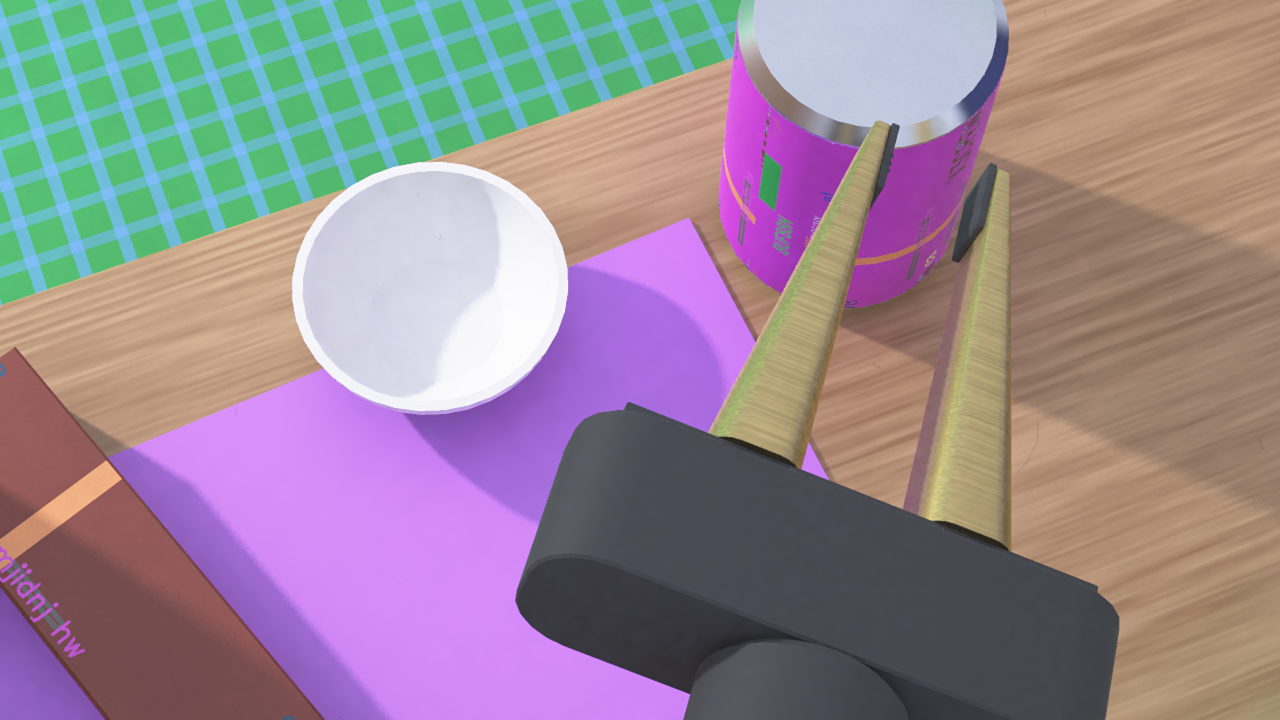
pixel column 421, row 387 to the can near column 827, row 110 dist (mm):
157
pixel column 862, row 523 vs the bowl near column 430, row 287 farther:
bowl near column 430, row 287
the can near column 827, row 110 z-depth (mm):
622
